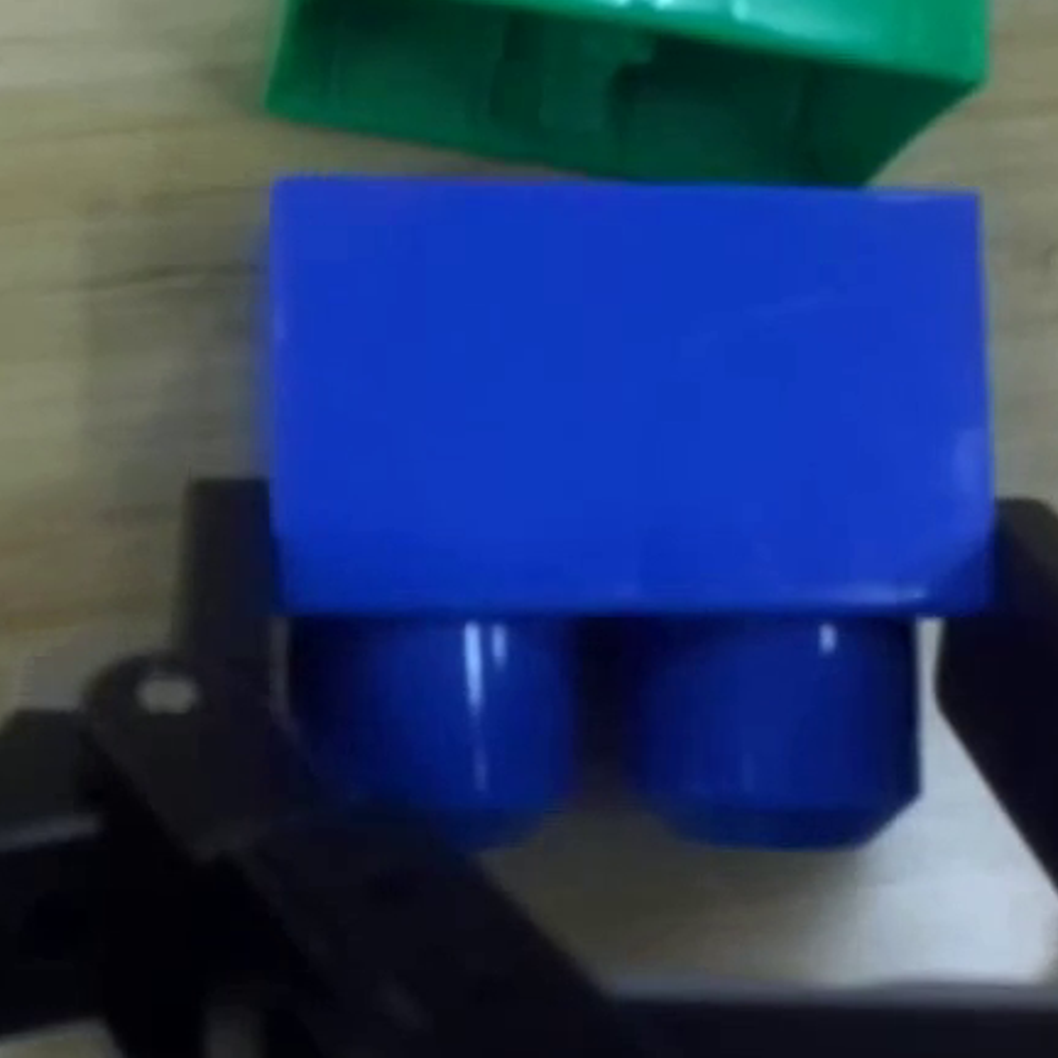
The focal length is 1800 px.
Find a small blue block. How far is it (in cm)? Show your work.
Location: (618, 383)
Edge pixels: (260, 396), (988, 399)
Apparent span = √((988 − 260)² + (399 − 396)²) = 728 px
True span ≈ 6.2 cm
Distance from the camera = focal length × true span ÷ apparent span = 1800 × 6.2 ÷ 728 = 15.3 cm
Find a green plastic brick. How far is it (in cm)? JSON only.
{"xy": [672, 11], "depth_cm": 15.5}
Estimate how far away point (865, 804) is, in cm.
15.3
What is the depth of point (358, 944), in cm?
9.0
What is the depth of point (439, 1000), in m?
0.086
